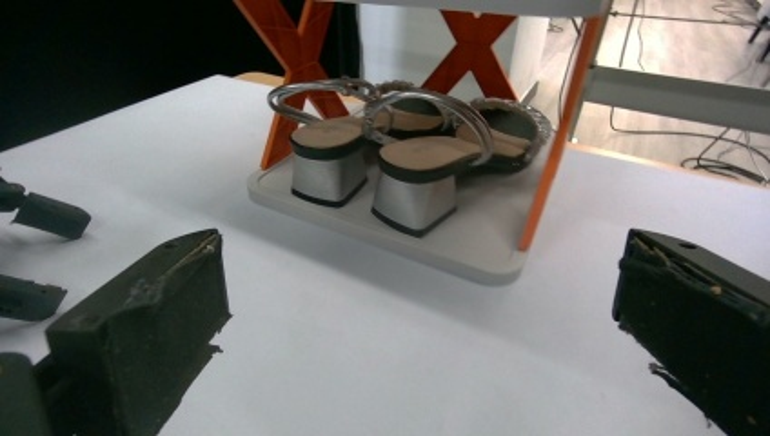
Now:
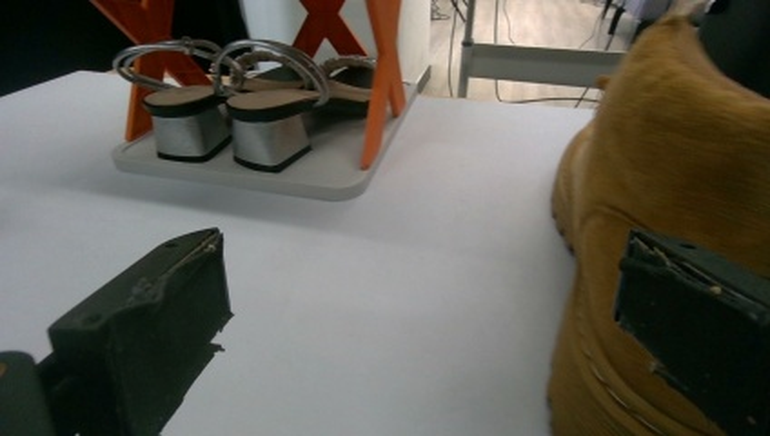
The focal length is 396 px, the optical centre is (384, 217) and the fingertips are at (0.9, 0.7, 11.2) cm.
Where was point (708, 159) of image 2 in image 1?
out of view
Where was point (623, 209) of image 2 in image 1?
out of view
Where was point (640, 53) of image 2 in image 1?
out of view
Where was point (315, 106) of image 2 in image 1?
[472, 165]
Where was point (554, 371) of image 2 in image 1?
out of view
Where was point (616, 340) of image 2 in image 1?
out of view
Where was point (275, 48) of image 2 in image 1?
[440, 100]
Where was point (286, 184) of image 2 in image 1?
[430, 255]
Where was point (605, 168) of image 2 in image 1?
out of view
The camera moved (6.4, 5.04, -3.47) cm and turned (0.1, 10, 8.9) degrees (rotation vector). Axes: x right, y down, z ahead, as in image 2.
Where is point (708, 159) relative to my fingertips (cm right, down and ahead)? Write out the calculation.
Same point in image 1: out of view, so can't triangulate
Depth by eye ≈ 10.2 cm
Right of the camera ≈ 8.5 cm
Down from the camera ≈ -1.5 cm
Offset = (right, down, depth) - fingertips = (8.5, -1.5, 10.2) - (0.9, 0.7, 11.2) = (7.6, -2.2, -1.0) cm
Between the fingers? no
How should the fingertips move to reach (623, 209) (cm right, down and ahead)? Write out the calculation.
Same point in image 1: out of view, so can't triangulate
Depth by eye ≈ 13.1 cm
Right of the camera = (x - centre x) · depth / focal length = (623 - 384) · 13.1 / 396 = 7.9 cm
Down from the camera = (y - centre y) · depth / focal length = (209 - 217) · 13.1 / 396 = -0.3 cm
Offset = (right, down, depth) - fingertips = (7.9, -0.3, 13.1) - (0.9, 0.7, 11.2) = (7.0, -1.0, 1.9) cm
Between the fingers? no
